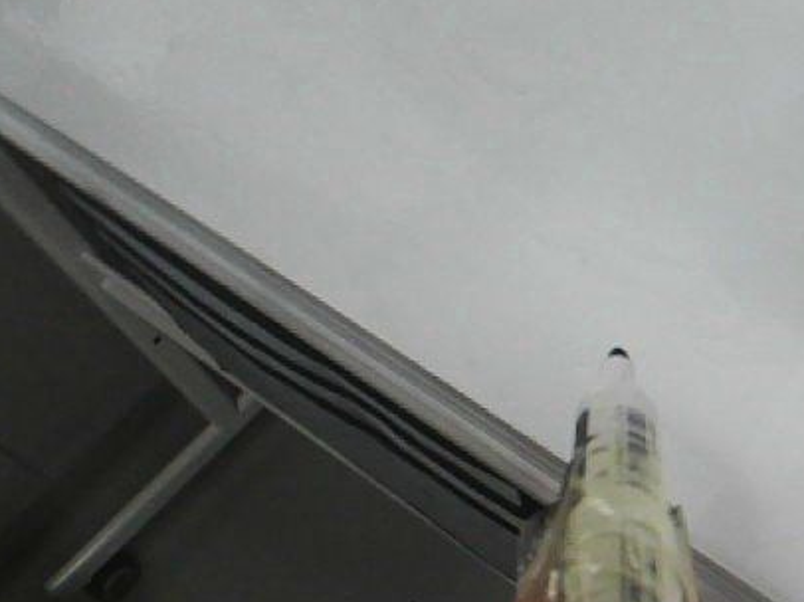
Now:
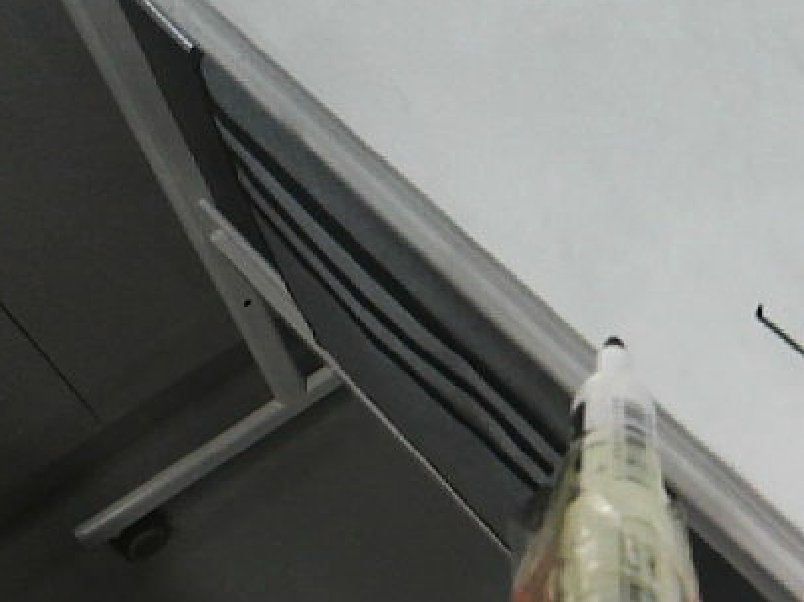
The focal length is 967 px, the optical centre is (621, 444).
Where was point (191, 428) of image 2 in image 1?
[136, 468]
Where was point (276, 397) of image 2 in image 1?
[211, 422]
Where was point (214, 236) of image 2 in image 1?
[105, 284]
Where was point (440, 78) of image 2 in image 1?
[218, 140]
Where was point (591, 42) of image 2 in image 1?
[330, 93]
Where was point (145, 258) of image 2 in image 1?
[48, 317]
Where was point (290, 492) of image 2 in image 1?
[246, 509]
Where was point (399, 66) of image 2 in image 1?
[181, 134]
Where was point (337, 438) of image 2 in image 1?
[281, 449]
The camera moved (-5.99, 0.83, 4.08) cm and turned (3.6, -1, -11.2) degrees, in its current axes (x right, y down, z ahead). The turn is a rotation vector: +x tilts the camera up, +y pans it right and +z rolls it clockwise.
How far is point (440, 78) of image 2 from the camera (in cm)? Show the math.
In image 1: (218, 140)
Lens distortion: small
Without the rotation = (218, 140) rotated by (-3.6, 1, 11.2) degrees = (304, 139)
Shift in x = 304 − 440 = -136 px
Pixels from centre = 304 − 621 = -317 px
Depth = (focal length × move right − pixels from centre × move ahead) ÷ shift = (967 × (-5.99) − (-317) × 4.08) ÷ (-136) = (-5792.33 − (-1293.36)) ÷ (-136) = -4498.97 ÷ (-136) = 33.1 cm
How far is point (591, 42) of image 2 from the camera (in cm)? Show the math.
In image 1: (330, 93)
Lens distortion: small
Without the rotation = (330, 93) rotated by (-3.6, 1, 11.2) degrees = (420, 115)
Shift in x = 420 − 591 = -171 px
Pixels from centre = 420 − 621 = -201 px
Depth = (focal length × move right − pixels from centre × move ahead) ÷ shift = (967 × (-5.99) − (-201) × 4.08) ÷ (-171) = (-5792.33 − (-820.08)) ÷ (-171) = -4972.25 ÷ (-171) = 29.1 cm
